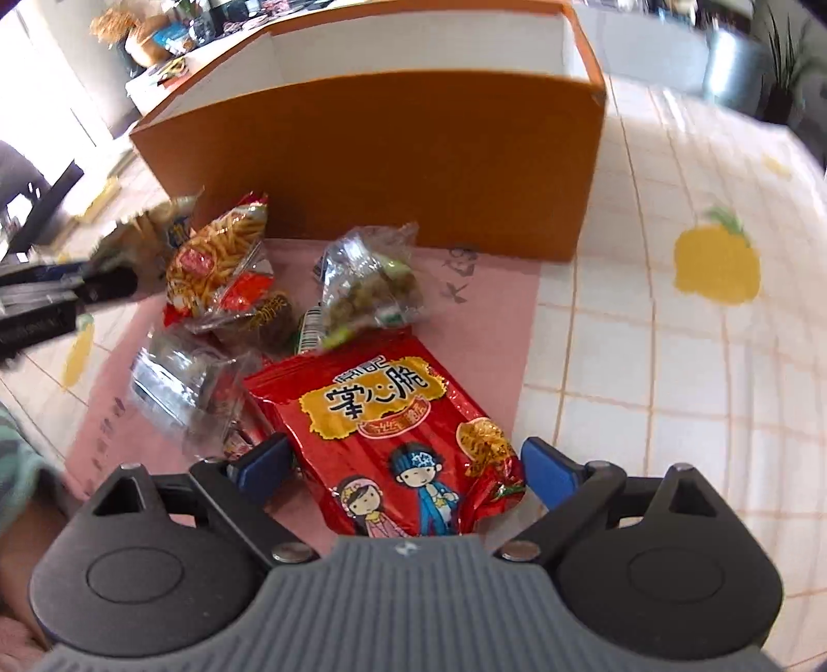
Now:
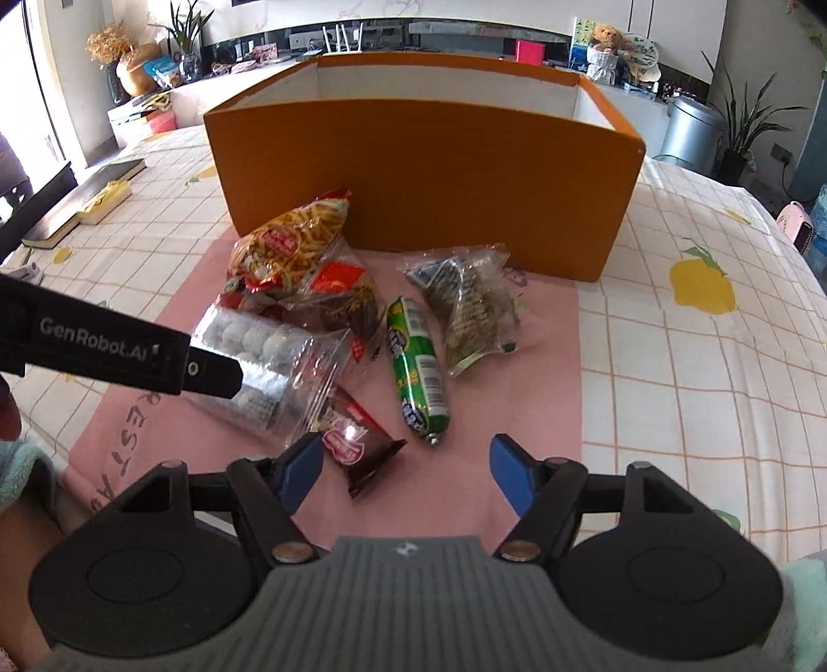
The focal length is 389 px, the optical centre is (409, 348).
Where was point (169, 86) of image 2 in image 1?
[183, 51]
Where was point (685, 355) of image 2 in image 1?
[673, 365]
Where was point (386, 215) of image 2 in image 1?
[314, 206]
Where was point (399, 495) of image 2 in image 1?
[297, 519]
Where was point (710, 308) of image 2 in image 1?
[722, 296]
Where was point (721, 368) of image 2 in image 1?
[721, 383]
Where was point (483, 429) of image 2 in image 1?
hidden
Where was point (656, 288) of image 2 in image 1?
[651, 269]
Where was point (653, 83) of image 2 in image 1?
[689, 11]
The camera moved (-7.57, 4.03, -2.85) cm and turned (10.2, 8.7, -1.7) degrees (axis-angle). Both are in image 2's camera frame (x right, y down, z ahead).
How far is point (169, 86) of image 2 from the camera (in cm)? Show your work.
Match in image 1: (183, 51)
Lens distortion: too large to triangulate
Depth ≈ 144.6 cm
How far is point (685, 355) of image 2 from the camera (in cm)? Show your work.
Match in image 1: (673, 365)
Lens distortion: too large to triangulate
Depth ≈ 21.7 cm
